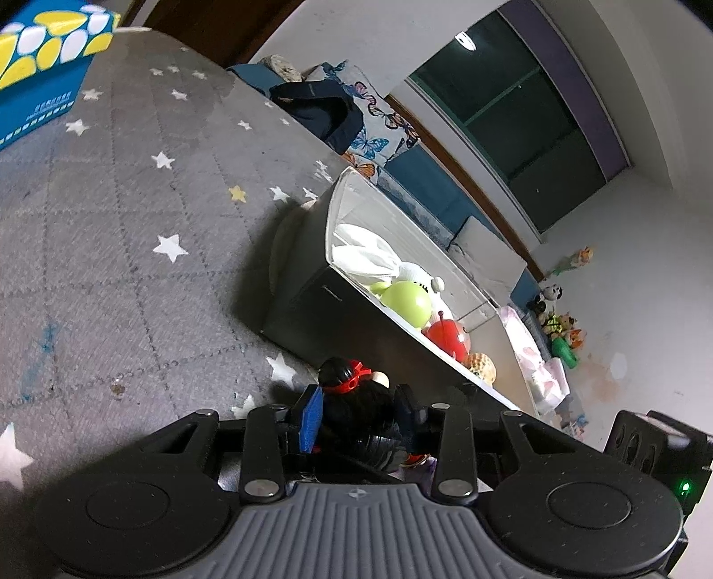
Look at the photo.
**Question:** What distance separates point (591, 377) from the grey star cloth seen at (134, 267)? [cm] Leave out the unit.
**Answer:** 252.9

**Question:** I need the depth offset of point (270, 197) relative to the grey star cloth seen at (134, 267), please. [cm] Leave out the unit.
**Answer:** 14.8

**Question:** Depth-wise, which is further back, point (110, 348) or point (527, 81)?
**Answer:** point (527, 81)

**Question:** Is the distance from the camera to point (532, 169) smaller than the distance from the camera to point (227, 412)? Reply YES or NO.
**Answer:** NO

**Question:** Checking: how far is point (591, 377) from my camera right now? [cm] Leave out the unit.
**Answer:** 190.2

